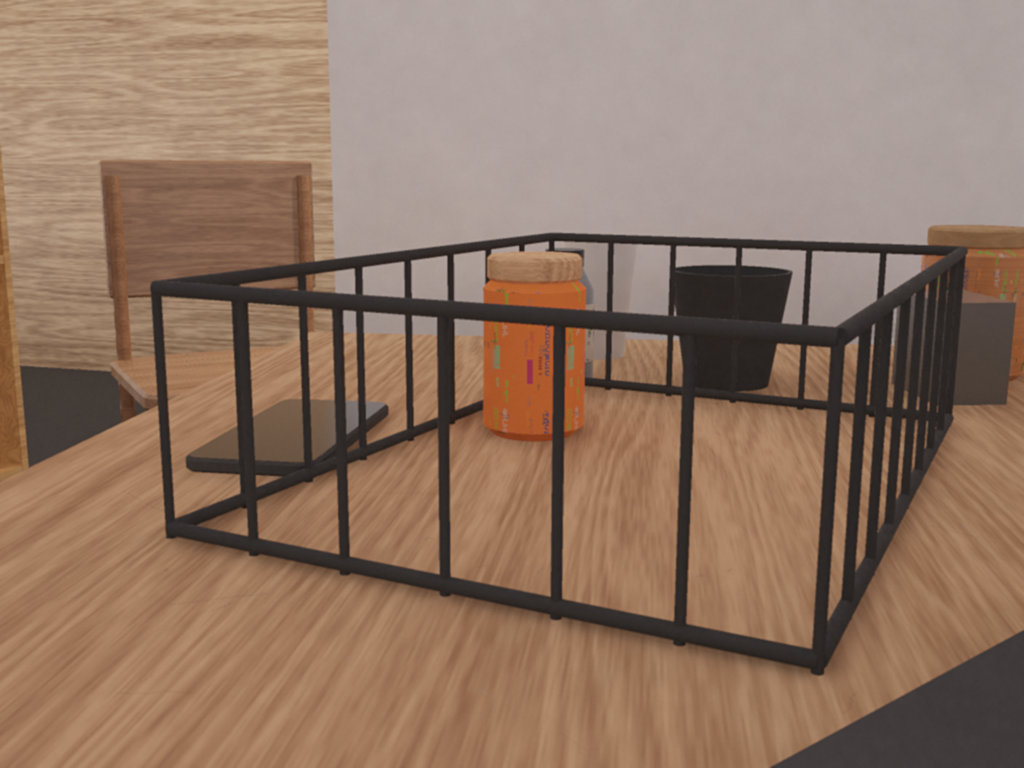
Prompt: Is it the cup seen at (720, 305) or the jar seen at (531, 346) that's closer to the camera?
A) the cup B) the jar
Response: B) the jar

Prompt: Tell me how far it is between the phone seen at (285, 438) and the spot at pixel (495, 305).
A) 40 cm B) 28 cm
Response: B) 28 cm

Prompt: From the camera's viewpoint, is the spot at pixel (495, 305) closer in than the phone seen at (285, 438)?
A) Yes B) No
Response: A) Yes

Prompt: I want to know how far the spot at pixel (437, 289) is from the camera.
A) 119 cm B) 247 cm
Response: A) 119 cm

